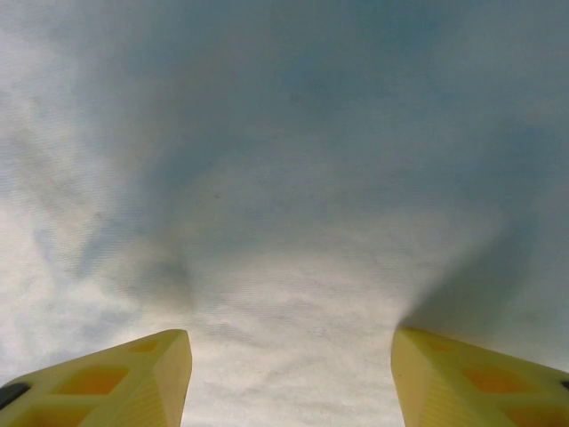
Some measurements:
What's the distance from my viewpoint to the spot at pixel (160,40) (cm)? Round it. 7 cm.
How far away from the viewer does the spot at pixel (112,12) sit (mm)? 70 mm.
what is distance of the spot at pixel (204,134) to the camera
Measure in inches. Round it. 3 in.
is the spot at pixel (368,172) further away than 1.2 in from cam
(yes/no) Yes.
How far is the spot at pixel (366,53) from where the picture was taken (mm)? 63 mm.
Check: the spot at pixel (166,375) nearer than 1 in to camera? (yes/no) No.
